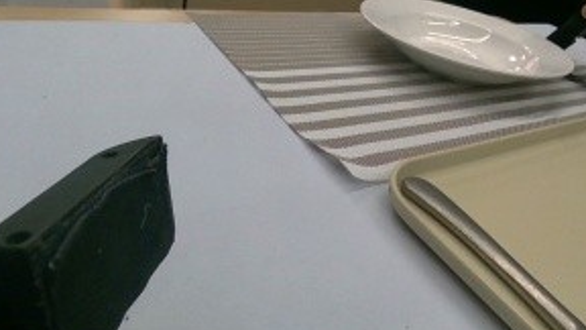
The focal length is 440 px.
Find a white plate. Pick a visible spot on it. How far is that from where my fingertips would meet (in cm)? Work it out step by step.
Where the fingertips would meet: pixel (379, 173), depth ≈ 11.4 cm
White plate: pixel (469, 45), depth ≈ 49.4 cm
Ahead = object depth − fingertip depth = 49.4 − 11.4 = 38.0 cm
Right of the fingertips ≈ 13.3 cm
Down from the fingertips ≈ -11.8 cm
Total distance = √(ahead² + right² + down²) = √(38.0² + 13.3² + (-11.8)²) = 42.0 cm
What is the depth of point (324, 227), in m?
0.21
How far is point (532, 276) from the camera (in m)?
0.20
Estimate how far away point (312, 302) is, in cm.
17.3
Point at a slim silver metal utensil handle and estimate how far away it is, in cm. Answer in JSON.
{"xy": [422, 190], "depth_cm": 23.7}
